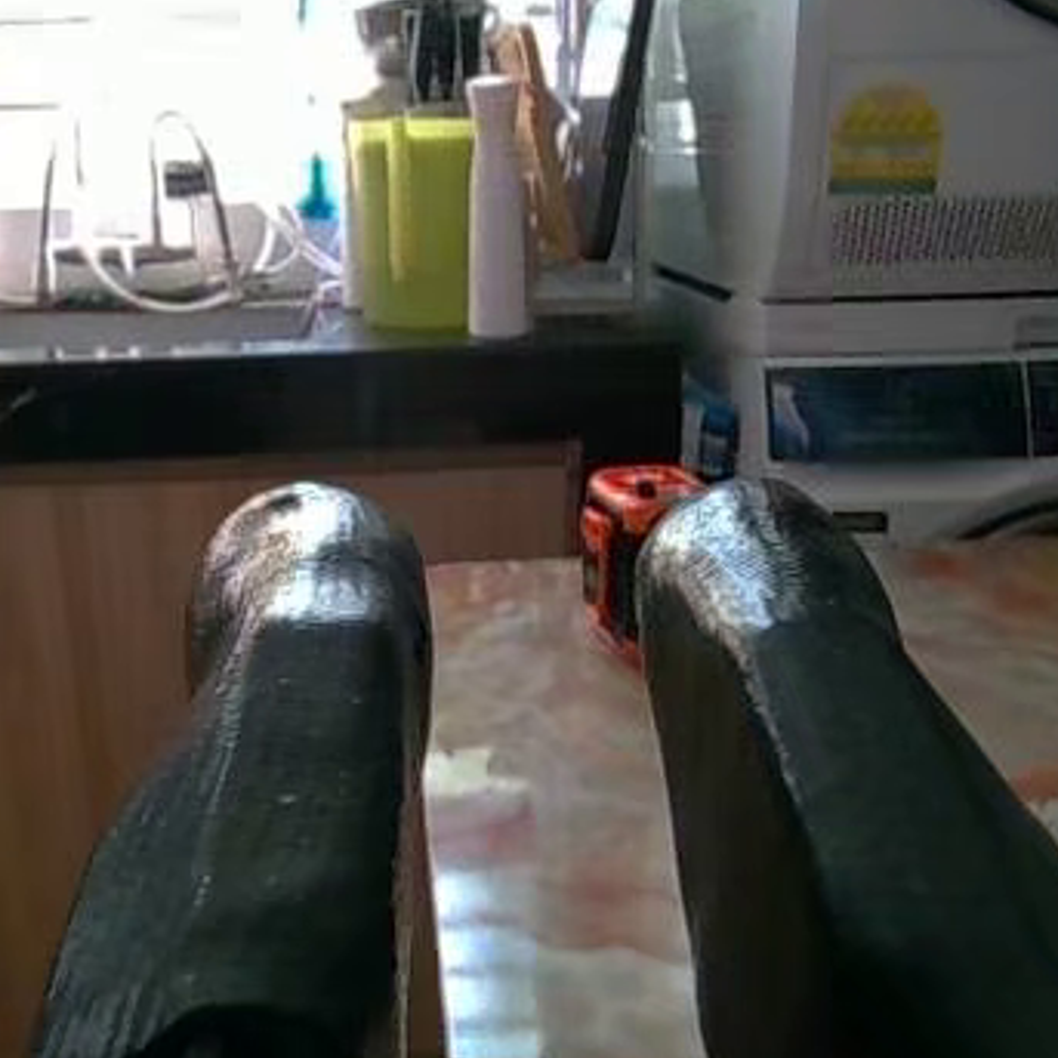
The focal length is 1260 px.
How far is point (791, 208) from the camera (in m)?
0.96
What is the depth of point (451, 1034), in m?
0.39
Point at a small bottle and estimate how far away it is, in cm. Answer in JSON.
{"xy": [495, 288], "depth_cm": 112.1}
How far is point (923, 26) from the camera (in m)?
0.91
